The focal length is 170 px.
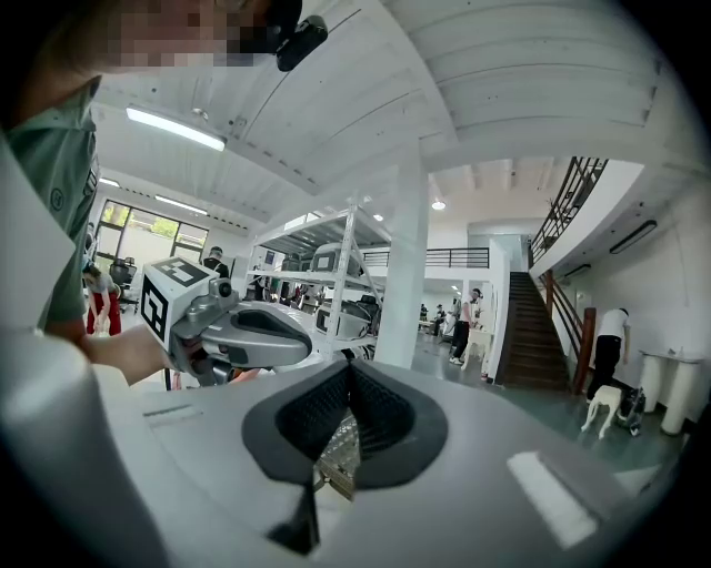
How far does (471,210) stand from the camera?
605.3 cm

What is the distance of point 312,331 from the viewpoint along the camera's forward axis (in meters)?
1.271

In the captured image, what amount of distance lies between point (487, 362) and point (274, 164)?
15.049 ft

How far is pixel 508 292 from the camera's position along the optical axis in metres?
2.192

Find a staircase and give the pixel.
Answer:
[538, 333]

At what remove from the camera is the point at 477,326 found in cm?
302.4

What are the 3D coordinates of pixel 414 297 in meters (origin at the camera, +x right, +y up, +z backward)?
(0.446, -0.134, -1.228)

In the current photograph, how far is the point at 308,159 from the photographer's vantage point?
187.6 cm

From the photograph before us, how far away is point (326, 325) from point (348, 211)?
0.841 m

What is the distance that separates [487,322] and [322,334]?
3755mm

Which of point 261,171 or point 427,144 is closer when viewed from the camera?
point 427,144

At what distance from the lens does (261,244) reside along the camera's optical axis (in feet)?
7.220

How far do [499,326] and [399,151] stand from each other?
2.912m

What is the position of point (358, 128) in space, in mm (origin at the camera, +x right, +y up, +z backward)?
(23, 1531, -1346)

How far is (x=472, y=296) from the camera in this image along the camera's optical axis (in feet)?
10.898

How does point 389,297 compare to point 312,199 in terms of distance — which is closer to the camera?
point 389,297

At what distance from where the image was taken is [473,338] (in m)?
2.752

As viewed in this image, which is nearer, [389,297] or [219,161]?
[389,297]
